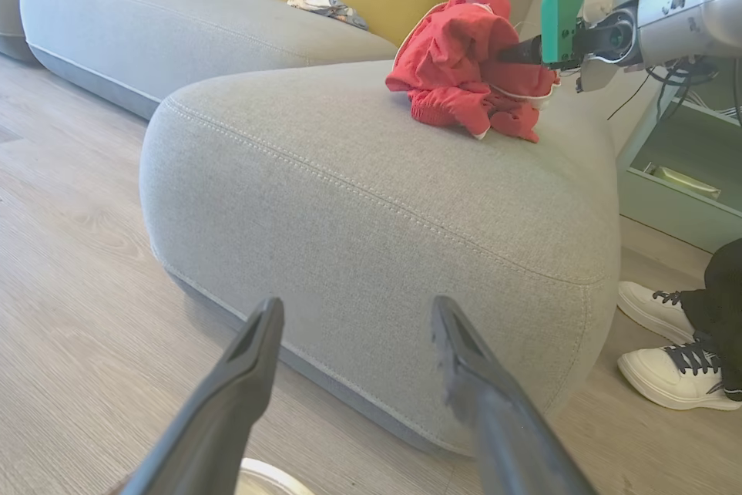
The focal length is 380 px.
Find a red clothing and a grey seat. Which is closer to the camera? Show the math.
Red clothing: pixel (471, 74), depth ≈ 41.9 cm
Grey seat: pixel (371, 190), depth ≈ 34.2 cm
Compare the depths: 34.2 < 41.9
Closer: grey seat
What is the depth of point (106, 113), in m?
1.094
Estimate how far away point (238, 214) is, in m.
0.401
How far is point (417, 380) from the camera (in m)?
0.373
